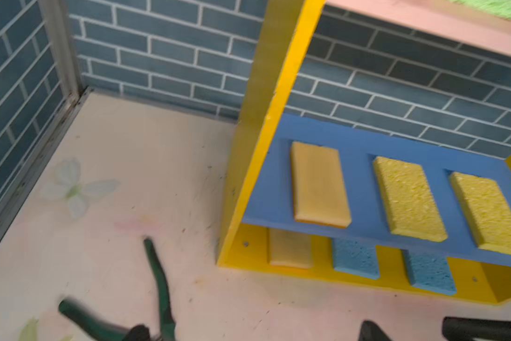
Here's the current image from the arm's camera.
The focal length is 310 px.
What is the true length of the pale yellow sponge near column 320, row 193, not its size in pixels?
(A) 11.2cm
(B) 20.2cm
A
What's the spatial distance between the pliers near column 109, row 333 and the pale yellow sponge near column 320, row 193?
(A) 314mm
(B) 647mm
A
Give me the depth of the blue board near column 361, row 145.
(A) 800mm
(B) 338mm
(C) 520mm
C
